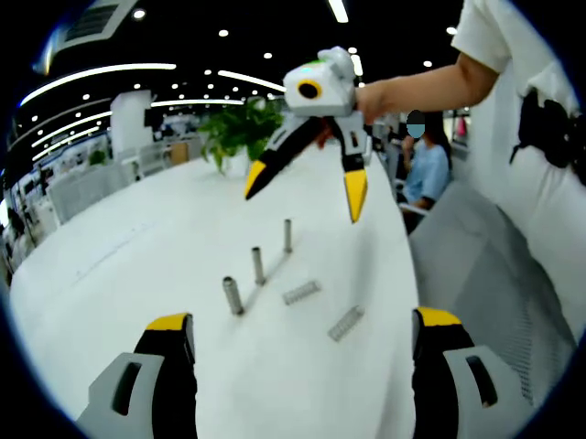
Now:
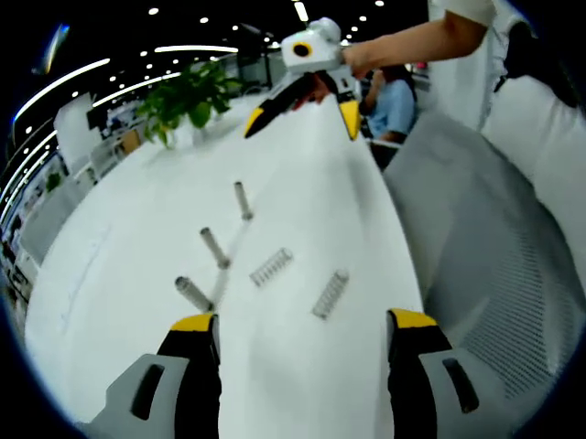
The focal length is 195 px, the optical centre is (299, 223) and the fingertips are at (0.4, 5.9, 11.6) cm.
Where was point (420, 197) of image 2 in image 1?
[436, 259]
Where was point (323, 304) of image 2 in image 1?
[338, 330]
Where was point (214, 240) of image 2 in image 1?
[261, 259]
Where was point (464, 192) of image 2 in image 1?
[476, 257]
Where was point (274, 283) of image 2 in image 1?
[301, 305]
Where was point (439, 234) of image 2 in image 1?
[449, 297]
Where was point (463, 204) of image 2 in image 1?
[472, 267]
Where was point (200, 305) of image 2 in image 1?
[234, 307]
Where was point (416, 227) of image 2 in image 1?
[431, 295]
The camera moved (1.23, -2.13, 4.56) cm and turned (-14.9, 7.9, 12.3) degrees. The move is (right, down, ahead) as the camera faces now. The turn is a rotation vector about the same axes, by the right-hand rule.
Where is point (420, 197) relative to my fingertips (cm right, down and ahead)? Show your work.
Same point in image 1: (436, 259)
Lens distortion: too large to triangulate
Depth ≈ 24.5 cm
Right of the camera ≈ 17.9 cm
Down from the camera ≈ -4.0 cm
Offset = (right, down, depth) − fingertips = (17.9, -4.0, 24.5) − (0.4, 5.9, 11.6) = (17.5, -9.9, 12.9) cm
Between the fingers? no
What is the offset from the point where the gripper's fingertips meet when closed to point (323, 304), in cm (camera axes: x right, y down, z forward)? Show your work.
Same point in image 1: (338, 330)
Lens distortion: too large to triangulate
Depth ≈ 17.5 cm
Right of the camera ≈ 2.3 cm
Down from the camera ≈ 7.7 cm
Offset = (right, down, depth) − fingertips = (2.3, 7.7, 17.5) − (0.4, 5.9, 11.6) = (1.9, 1.8, 5.9) cm
Between the fingers? no
